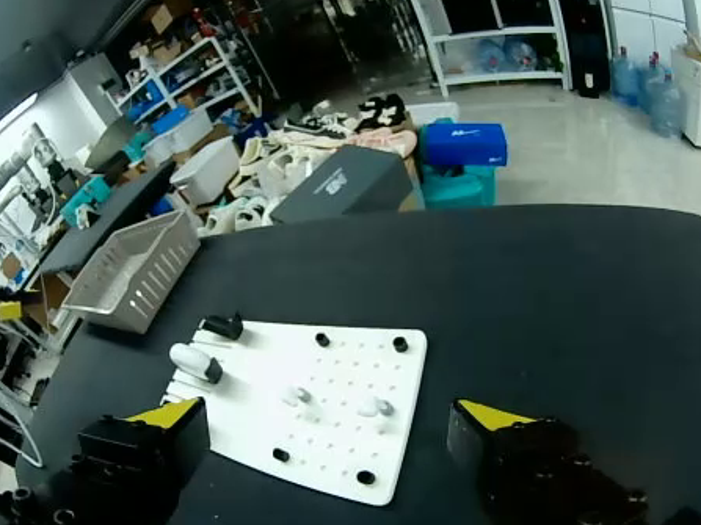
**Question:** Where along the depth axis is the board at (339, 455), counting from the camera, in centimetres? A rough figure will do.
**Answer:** 24 centimeters.

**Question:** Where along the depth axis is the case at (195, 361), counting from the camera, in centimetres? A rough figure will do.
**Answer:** 31 centimeters.

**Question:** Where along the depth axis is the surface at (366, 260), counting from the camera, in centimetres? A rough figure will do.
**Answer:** 40 centimeters.

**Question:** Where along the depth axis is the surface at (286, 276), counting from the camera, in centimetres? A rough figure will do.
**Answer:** 43 centimeters.

